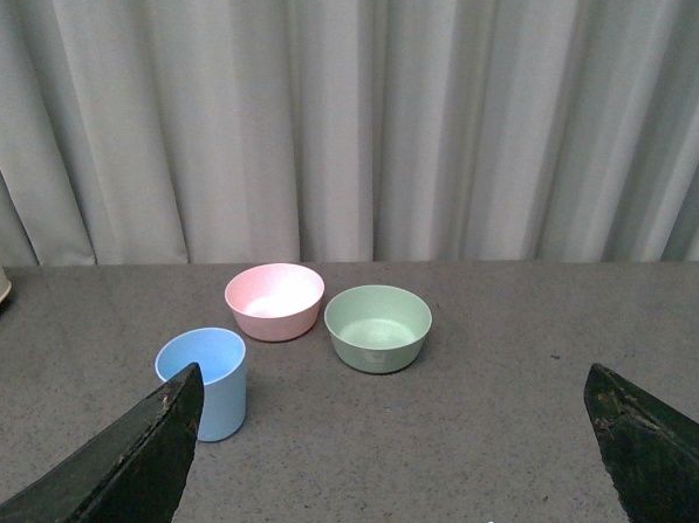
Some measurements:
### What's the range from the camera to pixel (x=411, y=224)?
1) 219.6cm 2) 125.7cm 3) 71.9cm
3) 71.9cm

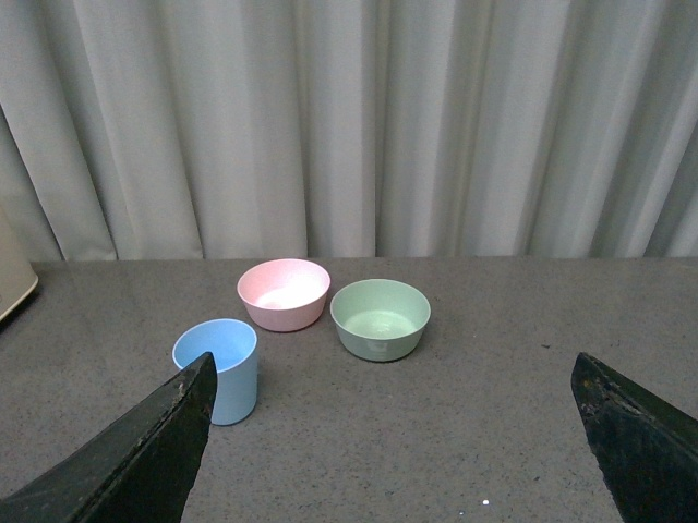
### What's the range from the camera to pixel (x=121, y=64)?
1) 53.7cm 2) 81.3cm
1) 53.7cm

